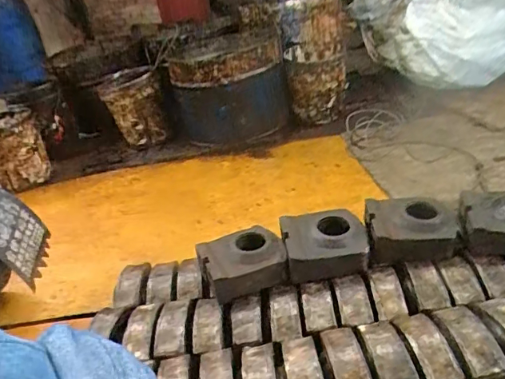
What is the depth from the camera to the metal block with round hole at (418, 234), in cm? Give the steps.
Opposite edges: (367, 230), (459, 230)
Actual size parallel to the image plane ≈ 21.0 cm
Apparent size = 459 − 367 = 92 px
Focal length ≈ 460 px
Distance = focal length × actual size ÷ apparent size = 460 × 21.0 ÷ 92 = 105.0 cm
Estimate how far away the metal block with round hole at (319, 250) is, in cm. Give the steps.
Opposite edges: (286, 250), (367, 236)
Actual size parallel to the image plane ≈ 18.7 cm
Apparent size = √((367 − 286)² + (250 − 236)²) = 82 px
Distance = focal length × actual size ÷ apparent size = 460 × 18.7 ÷ 82 = 104.9 cm
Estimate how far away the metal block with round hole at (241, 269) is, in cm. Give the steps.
Opposite edges: (203, 276), (285, 249)
Actual size parallel to the image plane ≈ 19.7 cm
Apparent size = √((285 − 203)² + (276 − 249)²) = 86 px
Distance = focal length × actual size ÷ apparent size = 460 × 19.7 ÷ 86 = 105.4 cm
